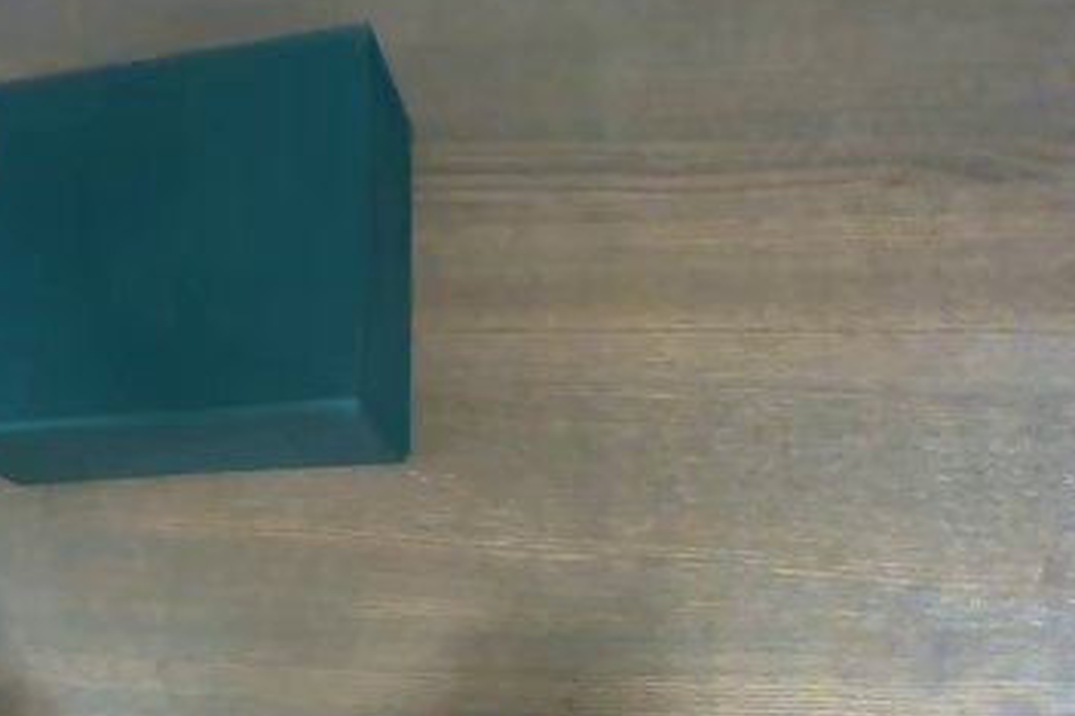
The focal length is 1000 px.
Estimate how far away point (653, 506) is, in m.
0.437
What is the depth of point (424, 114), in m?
0.526
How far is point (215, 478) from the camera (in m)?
0.488
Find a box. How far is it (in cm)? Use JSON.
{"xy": [176, 276], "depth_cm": 42.7}
